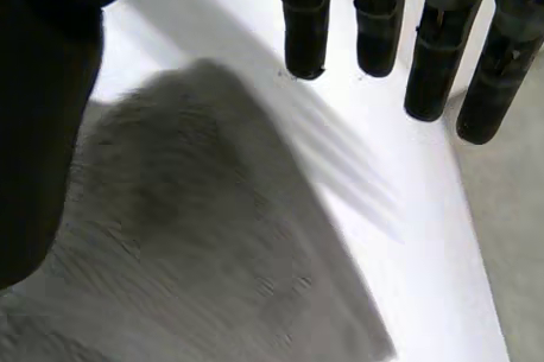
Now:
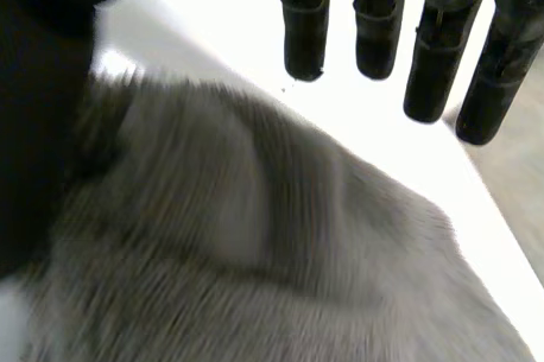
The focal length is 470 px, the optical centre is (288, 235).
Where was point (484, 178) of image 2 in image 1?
[460, 173]
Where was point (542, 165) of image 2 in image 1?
[519, 171]
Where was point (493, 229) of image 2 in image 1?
[456, 228]
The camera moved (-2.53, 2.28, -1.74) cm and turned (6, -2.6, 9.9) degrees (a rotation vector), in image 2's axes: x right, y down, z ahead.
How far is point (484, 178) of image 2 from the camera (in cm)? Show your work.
In image 1: (460, 173)
Lens distortion: small
With the camera's turn undone = (460, 173) rotated by (-6, 2.6, -9.9) degrees = (473, 191)
Disparity in y = 191 - 178 = 13 px
Pixels from centre = 191 - 235 = -44 px
Depth = (focal length * move down - pixels from centre * move ahead) / disparity = (470 * 2.28 - (-44) * (-1.74)) / 13 = (1071.6 - 76.56) / 13 = 995.04 / 13 = 76.5 cm
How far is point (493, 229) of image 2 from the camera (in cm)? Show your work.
In image 1: (456, 228)
Lens distortion: small
With the camera's turn undone = (456, 228) rotated by (-6, 2.6, -9.9) degrees = (481, 246)
Disparity in y = 246 - 229 = 17 px
Pixels from centre = 246 - 235 = 11 px
Depth = (focal length * move down - pixels from centre * move ahead) / disparity = (470 * 2.28 - 11 * (-1.74)) / 17 = (1071.6 - (-19.14)) / 17 = 1090.74 / 17 = 64.2 cm
